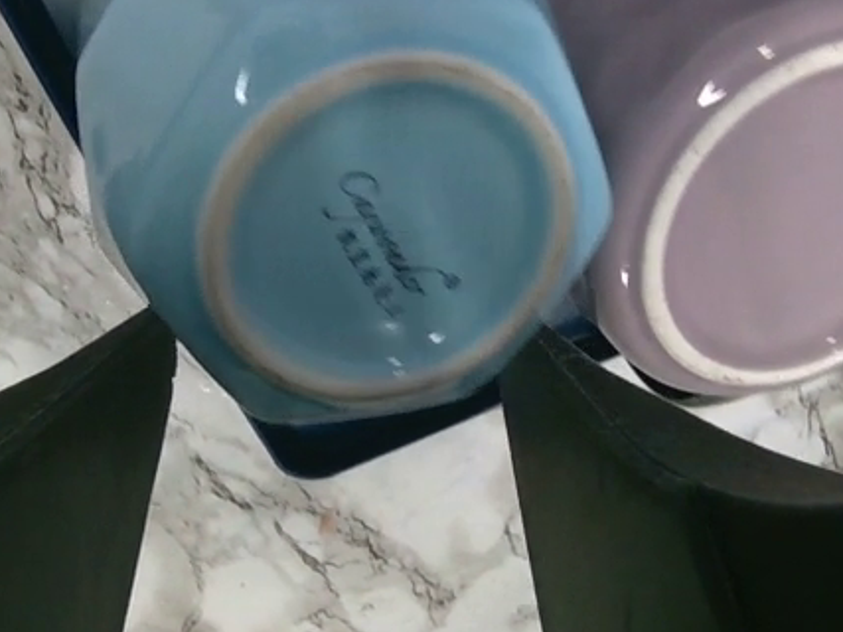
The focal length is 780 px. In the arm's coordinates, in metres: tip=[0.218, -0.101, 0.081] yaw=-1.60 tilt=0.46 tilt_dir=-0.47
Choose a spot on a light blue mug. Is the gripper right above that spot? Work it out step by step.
Light blue mug: at (364, 188)
Where the gripper would land: (290, 192)
Error right in the picture ~ -0.002 m
Error up in the picture ~ 0.048 m
Picture right, in the arm's axes = (cos(yaw), sin(yaw)) = (cos(-1.60), sin(-1.60)) = (-0.029, -1.000)
Picture up, in the arm's axes = (-sin(yaw), cos(yaw)) = (1.000, -0.029)
Move = error right * picture right + error up * picture up = -0.002 * (-0.029, -1.000) + 0.048 * (1.000, -0.029) = (0.048, 0.001) m
Goal = tip + move = (0.218, -0.101) + (0.048, 0.001) = (0.266, -0.100) m
Distance to move = sqrt(0.048**2 + 0.001**2) = 0.048 m
Lined up (within 0.02 m)? 0.048 >= 0.02, so no
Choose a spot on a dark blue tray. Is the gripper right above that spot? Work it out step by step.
Dark blue tray: at (382, 443)
Where the gripper would land: (290, 192)
Error right in the picture ~ 0.025 m
Error up in the picture ~ -0.085 m
Picture right, in the arm's axes = (cos(yaw), sin(yaw)) = (cos(-1.60), sin(-1.60)) = (-0.029, -1.000)
Picture up, in the arm's axes = (-sin(yaw), cos(yaw)) = (1.000, -0.029)
Move = error right * picture right + error up * picture up = 0.025 * (-0.029, -1.000) + (-0.085) * (1.000, -0.029) = (-0.086, -0.023) m
Goal = tip + move = (0.218, -0.101) + (-0.086, -0.023) = (0.132, -0.124) m
Distance to move = sqrt((-0.086)**2 + (-0.023)**2) = 0.089 m
Lined up (within 0.02 m)? 0.089 >= 0.02, so no
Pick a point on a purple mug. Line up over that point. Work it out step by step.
Purple mug: at (786, 196)
Where the gripper would land: (290, 192)
Error right in the picture ~ 0.080 m
Error up in the picture ~ 0.028 m
Picture right, in the arm's axes = (cos(yaw), sin(yaw)) = (cos(-1.60), sin(-1.60)) = (-0.029, -1.000)
Picture up, in the arm's axes = (-sin(yaw), cos(yaw)) = (1.000, -0.029)
Move = error right * picture right + error up * picture up = 0.080 * (-0.029, -1.000) + 0.028 * (1.000, -0.029) = (0.026, -0.081) m
Goal = tip + move = (0.218, -0.101) + (0.026, -0.081) = (0.244, -0.182) m
Distance to move = sqrt(0.026**2 + (-0.081)**2) = 0.085 m
Lined up before the move (within 0.02 m)? 0.085 >= 0.02, so no
